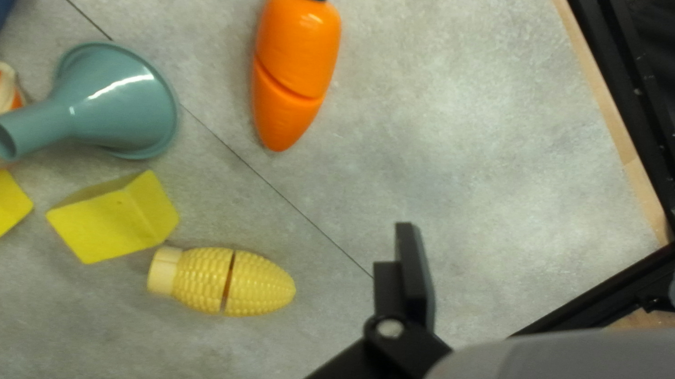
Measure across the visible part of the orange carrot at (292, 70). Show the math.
True size ≈ 3.3 cm
Endpoints: (252, 66), (332, 74)
Apparent size = √((332 - 252)² + (74 - 66)²) = 80 px
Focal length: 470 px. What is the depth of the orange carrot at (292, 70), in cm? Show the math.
Distance = focal length · true size / apparent size = 470 · 3.3 / 80 = 19.4 cm
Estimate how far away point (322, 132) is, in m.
0.242
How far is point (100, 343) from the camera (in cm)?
30.3
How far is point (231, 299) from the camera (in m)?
0.250
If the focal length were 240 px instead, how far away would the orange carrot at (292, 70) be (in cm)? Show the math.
Distance = focal length · true size / apparent size = 240 · 3.3 / 80 = 9.9 cm
